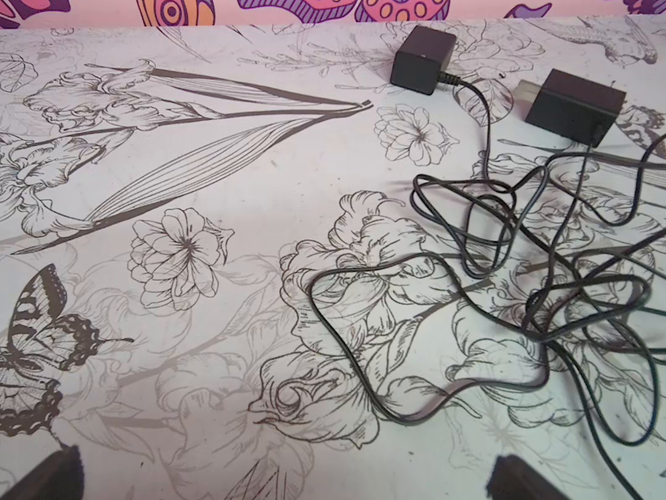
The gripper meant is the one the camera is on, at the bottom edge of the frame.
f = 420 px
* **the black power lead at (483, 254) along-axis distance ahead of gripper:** 14 cm
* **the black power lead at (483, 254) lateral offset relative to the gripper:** Right by 11 cm
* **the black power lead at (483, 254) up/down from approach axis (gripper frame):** Down by 2 cm
